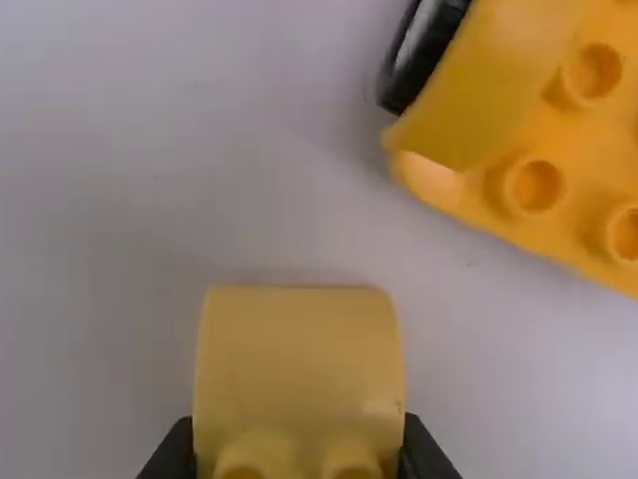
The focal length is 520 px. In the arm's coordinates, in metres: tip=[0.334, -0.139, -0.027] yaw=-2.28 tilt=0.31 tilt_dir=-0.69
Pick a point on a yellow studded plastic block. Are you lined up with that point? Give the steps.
Yellow studded plastic block: at (300, 407)
Going straight down, the gripper lands at: (295, 448)
Error right in the picture: about 0.001 m
Error up in the picture: about 0.016 m
Picture right, in the arm's axes = (cos(yaw), sin(yaw)) = (cos(-2.28), sin(-2.28)) = (-0.651, -0.759)
Picture up, in the arm's axes = (-sin(yaw), cos(yaw)) = (0.759, -0.651)
Move = error right * picture right + error up * picture up = 0.001 * (-0.651, -0.759) + 0.016 * (0.759, -0.651) = (0.011, -0.011) m
Goal = tip + move = (0.334, -0.139) + (0.011, -0.011) = (0.345, -0.150) m
Distance to move = sqrt(0.011^2 + (-0.011)^2) = 0.016 m
Lined up (within 0.02 m)? 0.016 < 0.02, so yes
